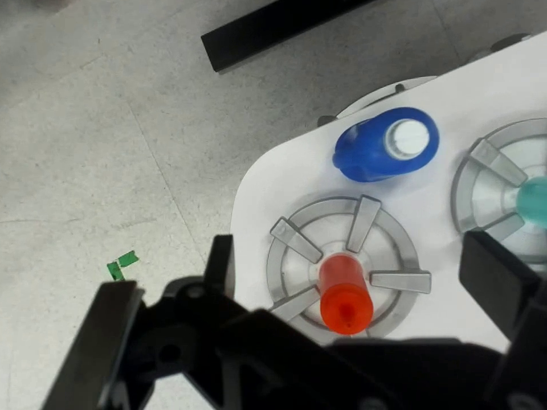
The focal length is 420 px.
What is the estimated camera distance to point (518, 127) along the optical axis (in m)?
0.34

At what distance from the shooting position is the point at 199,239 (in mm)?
869

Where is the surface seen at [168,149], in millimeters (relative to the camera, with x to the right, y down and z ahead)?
(-215, -114, 858)

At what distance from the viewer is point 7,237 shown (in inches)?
36.14

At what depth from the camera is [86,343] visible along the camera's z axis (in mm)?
93

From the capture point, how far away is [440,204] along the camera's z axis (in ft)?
1.18

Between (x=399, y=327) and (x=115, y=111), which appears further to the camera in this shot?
(x=115, y=111)

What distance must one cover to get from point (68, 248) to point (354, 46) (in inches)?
28.53

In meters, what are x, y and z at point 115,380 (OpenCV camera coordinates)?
(-0.031, 0.035, 0.083)

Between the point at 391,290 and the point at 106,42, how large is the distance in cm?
77.7

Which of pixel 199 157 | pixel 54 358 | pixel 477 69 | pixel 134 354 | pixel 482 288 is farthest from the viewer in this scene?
pixel 54 358

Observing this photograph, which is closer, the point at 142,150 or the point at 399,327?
the point at 399,327

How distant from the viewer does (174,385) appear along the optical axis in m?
0.91

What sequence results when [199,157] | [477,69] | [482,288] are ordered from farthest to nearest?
1. [199,157]
2. [477,69]
3. [482,288]

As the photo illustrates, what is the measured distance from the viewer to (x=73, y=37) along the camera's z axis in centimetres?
86.4

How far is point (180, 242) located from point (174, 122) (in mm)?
247

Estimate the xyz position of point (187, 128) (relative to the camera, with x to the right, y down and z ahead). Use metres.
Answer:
(-0.174, -0.156, 0.849)

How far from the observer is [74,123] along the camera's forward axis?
2.885 ft

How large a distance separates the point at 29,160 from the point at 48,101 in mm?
135

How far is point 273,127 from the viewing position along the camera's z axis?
0.83 meters

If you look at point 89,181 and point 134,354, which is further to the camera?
point 89,181

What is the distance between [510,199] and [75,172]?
0.82m

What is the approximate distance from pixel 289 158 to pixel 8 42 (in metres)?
0.82
